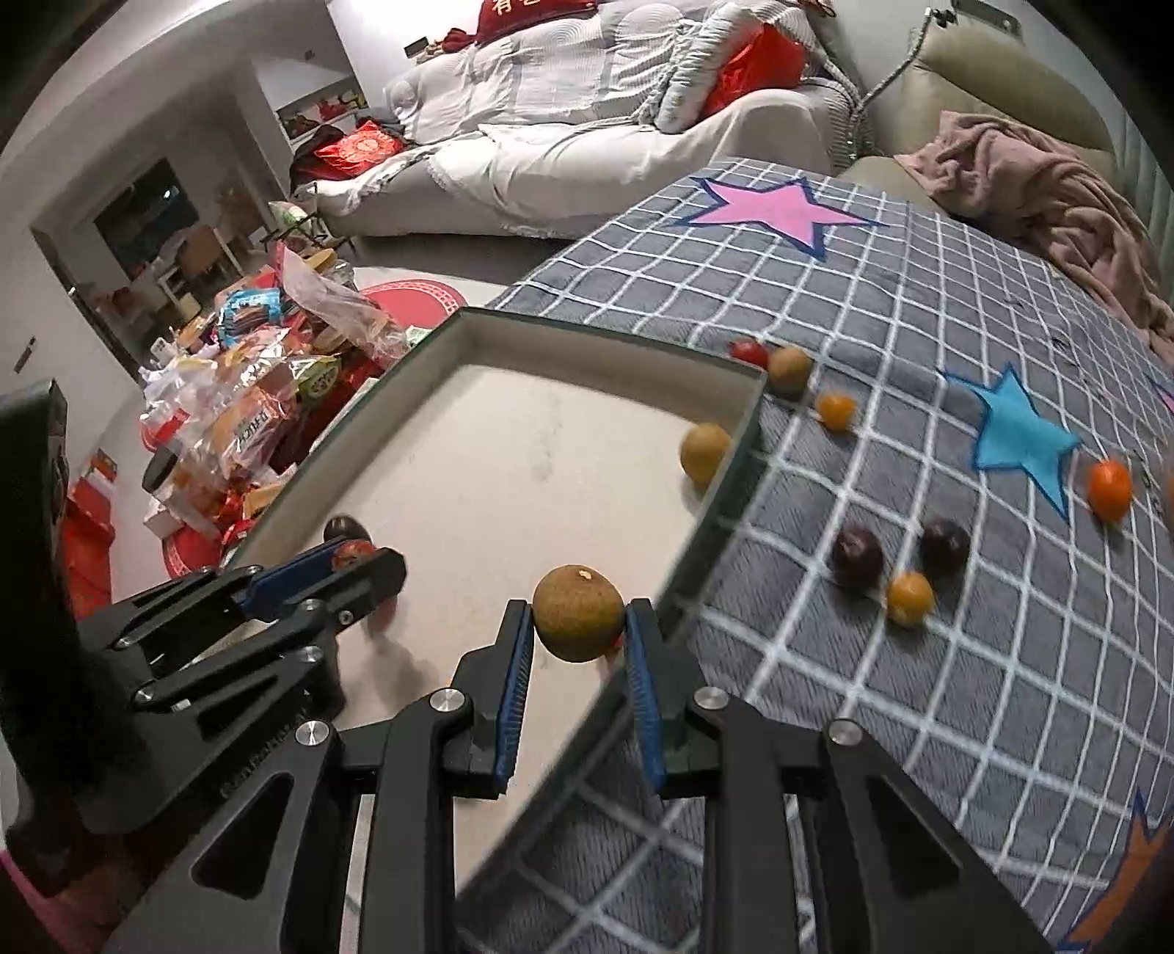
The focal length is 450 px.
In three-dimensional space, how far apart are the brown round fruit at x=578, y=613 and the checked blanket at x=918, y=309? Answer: Approx. 34.4 centimetres.
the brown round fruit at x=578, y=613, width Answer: Approx. 2.4 centimetres.
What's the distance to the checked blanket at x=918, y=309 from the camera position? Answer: Approx. 24.8 centimetres.
